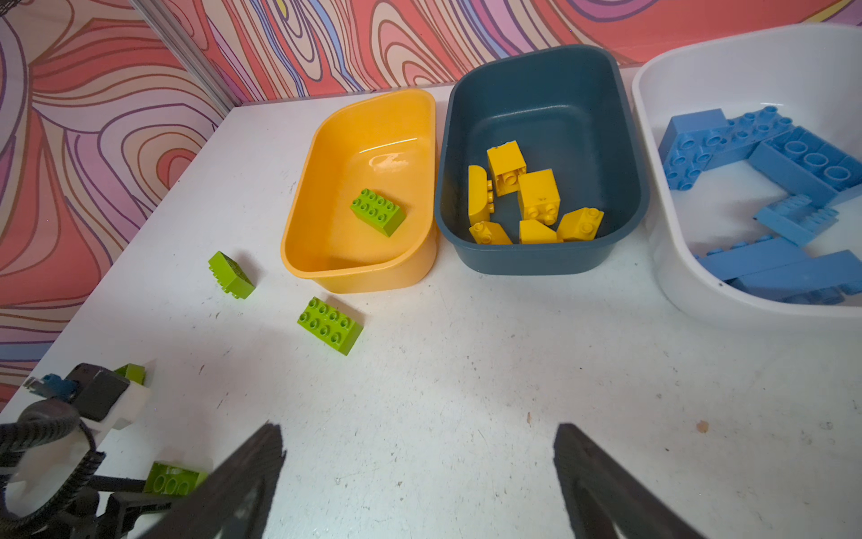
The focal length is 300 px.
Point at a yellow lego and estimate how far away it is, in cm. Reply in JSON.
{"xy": [507, 163], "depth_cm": 31.6}
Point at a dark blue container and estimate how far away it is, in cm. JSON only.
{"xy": [549, 99], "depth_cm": 36.7}
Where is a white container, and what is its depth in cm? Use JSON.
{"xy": [761, 60], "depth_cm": 27.0}
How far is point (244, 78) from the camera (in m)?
0.65
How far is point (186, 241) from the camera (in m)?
0.49
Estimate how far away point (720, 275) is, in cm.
21.0
